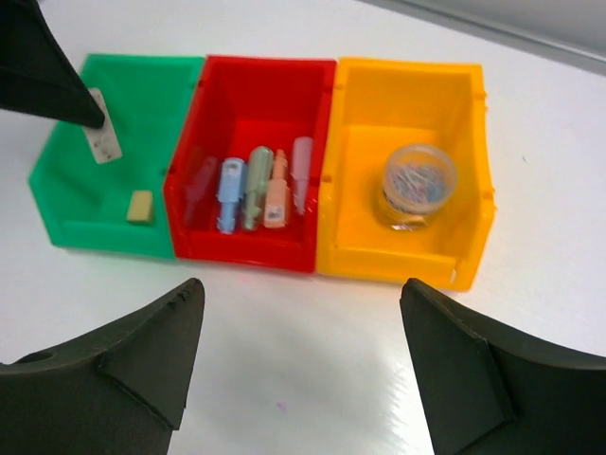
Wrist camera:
- Along the approach direction, how far must the gripper still advance to reach the green bin at (105, 238)?
[a] 7.8 centimeters
[b] 12.4 centimeters
[c] 19.8 centimeters
- b
- Along the approach direction, how far must the gripper still advance to reach the red bin at (241, 250)?
[a] 6.1 centimeters
[b] 10.4 centimeters
- b
- Along the approach direction, how far must the gripper still advance to reach the small whitish block at (102, 139)?
[a] 16.4 centimeters
[b] 11.4 centimeters
- a
- Along the approach direction, how far must the gripper still advance to reach the orange-yellow bin at (388, 261)?
[a] 39.7 centimeters
[b] 18.8 centimeters
[c] 8.9 centimeters
- c
- Find the left/right offset of the orange-yellow bin at (388, 261) relative to the tips of the gripper.
[a] left 6.4 centimeters
[b] right 6.4 centimeters
- b
- I'm aiming for the red bin at (241, 250): left or right from here?
[a] left
[b] right
- a
- gripper has to go left to reach the green bin at (105, 238)?
[a] Yes
[b] No
- a
- How far left or right of the fingertips is the small whitish block at (102, 139)?
[a] left 15.6 centimeters
[b] right 15.6 centimeters
- a
